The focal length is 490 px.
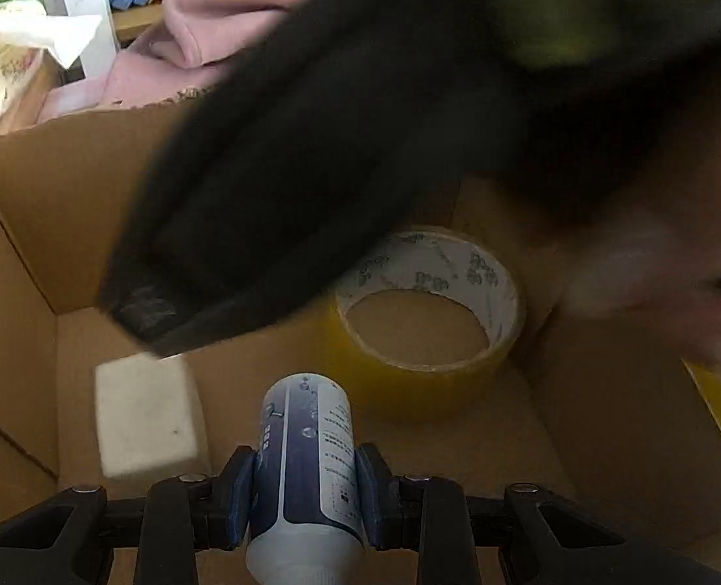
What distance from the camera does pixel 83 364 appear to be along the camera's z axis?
0.213 m

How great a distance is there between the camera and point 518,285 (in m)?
0.213

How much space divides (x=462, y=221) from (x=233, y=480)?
19.7 centimetres

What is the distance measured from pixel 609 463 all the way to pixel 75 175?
25.2cm

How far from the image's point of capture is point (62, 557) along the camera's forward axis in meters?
0.057

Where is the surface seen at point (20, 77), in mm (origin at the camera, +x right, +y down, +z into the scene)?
(-249, -172, 276)

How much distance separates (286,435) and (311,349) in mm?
105

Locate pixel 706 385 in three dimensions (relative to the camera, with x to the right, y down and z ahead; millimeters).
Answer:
(111, 26, 124)

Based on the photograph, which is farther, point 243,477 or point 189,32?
point 189,32

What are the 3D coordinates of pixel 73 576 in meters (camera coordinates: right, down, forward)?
(-0.041, 0.041, 0.053)

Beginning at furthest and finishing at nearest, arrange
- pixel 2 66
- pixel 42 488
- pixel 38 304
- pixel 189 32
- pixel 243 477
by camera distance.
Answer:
pixel 189 32
pixel 2 66
pixel 38 304
pixel 42 488
pixel 243 477

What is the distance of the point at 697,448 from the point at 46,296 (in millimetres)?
292

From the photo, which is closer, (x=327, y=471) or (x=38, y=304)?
(x=327, y=471)

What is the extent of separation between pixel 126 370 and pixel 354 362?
0.094 metres

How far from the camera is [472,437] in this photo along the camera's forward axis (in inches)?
8.33

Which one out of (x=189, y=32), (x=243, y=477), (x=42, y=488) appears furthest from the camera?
(x=189, y=32)

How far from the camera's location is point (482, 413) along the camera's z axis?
0.722 feet

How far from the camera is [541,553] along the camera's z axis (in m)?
0.067

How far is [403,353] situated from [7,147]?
0.202 m

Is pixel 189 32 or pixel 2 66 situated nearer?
pixel 2 66

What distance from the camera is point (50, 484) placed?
16.5 centimetres

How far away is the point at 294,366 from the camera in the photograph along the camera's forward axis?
0.226 meters

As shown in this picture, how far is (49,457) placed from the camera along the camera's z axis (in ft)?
0.562
